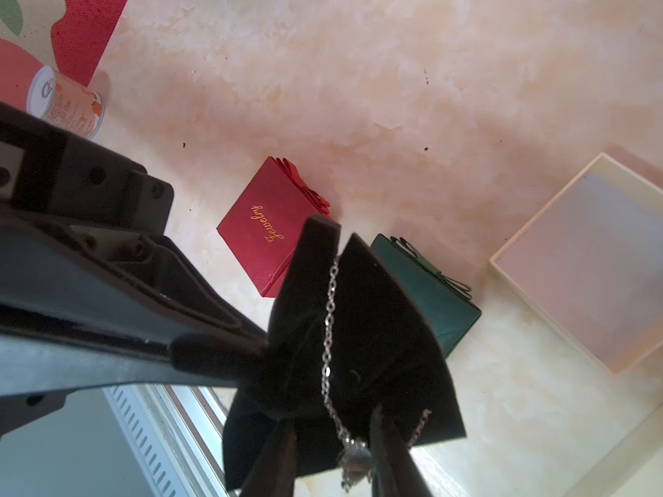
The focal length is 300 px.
the cream lift-off lid jewelry box @ 622,264 less than 10 cm from the end effector fingertips
Return a boolean. False
Does the end effector have to travel left to line up with the red jewelry box @ 270,232? Return a boolean. True
In the direction the gripper is pointing, how far off is the red jewelry box @ 270,232 in centimetres? Answer in a sentence. Measured along the approach axis, the fingertips are short of the red jewelry box @ 270,232 by 17.6 cm.
